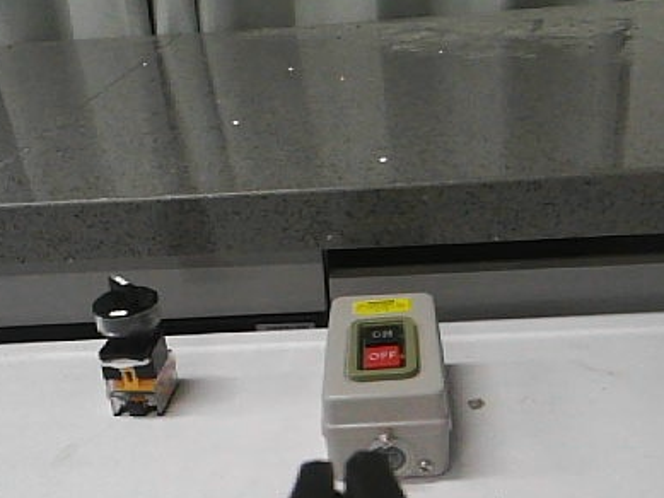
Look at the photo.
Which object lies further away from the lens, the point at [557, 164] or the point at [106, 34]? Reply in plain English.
Measured from the camera, the farther of the point at [557, 164] and the point at [106, 34] is the point at [106, 34].
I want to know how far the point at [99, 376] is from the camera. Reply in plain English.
The depth of the point at [99, 376] is 50.4 cm.
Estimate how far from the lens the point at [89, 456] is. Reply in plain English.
By my estimate, the point at [89, 456] is 43.0 cm from the camera.
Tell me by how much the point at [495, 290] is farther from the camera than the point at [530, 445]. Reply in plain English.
Measured from the camera, the point at [495, 290] sits behind the point at [530, 445] by 11.6 cm.
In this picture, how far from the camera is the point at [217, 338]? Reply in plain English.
By my estimate, the point at [217, 338] is 53.4 cm from the camera.
